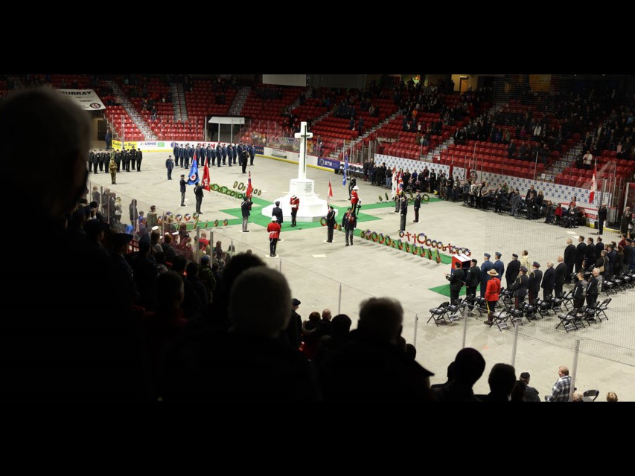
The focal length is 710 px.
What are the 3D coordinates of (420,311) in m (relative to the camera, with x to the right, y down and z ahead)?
(2.19, 1.56, 15.01)

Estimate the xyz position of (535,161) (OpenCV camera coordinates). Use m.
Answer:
(8.60, -3.01, 27.76)

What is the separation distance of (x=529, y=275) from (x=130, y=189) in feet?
59.5

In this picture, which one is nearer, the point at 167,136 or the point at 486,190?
the point at 486,190

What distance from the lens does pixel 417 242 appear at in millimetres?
20479

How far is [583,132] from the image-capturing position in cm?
2867

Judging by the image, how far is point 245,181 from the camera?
3111 cm

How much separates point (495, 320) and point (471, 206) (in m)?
14.6

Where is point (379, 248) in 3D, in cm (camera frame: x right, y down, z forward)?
(180, 29, 2060)

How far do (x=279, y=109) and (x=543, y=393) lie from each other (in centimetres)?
3437

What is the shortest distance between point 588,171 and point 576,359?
17.7 metres

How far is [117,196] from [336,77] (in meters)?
8.06

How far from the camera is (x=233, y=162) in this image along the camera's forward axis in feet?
121

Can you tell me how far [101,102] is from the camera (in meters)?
39.9

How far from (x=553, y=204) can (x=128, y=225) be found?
51.6ft

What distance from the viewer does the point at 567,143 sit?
28494 millimetres

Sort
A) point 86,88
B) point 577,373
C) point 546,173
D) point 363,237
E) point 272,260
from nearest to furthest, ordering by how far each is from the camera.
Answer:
point 577,373 < point 272,260 < point 363,237 < point 546,173 < point 86,88

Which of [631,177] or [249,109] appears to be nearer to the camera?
[631,177]

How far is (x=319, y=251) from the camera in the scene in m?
19.9

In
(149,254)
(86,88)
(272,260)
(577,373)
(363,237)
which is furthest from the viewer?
(86,88)

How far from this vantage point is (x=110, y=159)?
3175 cm

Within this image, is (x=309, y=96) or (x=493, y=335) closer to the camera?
(x=493, y=335)

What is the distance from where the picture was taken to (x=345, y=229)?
20725mm
